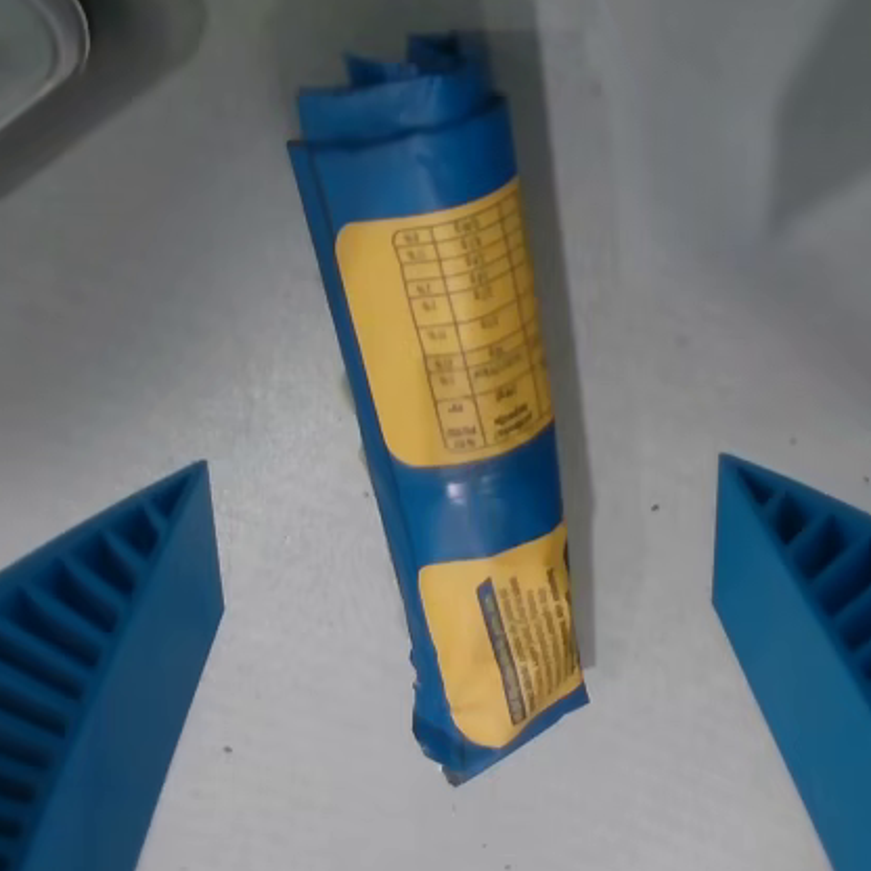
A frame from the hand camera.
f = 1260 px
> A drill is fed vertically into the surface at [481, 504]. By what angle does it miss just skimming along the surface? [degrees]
87 deg
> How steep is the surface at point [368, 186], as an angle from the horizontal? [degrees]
23 deg
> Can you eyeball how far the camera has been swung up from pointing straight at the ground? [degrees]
25 deg
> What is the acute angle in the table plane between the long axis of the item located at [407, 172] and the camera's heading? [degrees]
12 deg
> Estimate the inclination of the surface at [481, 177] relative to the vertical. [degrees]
62 deg
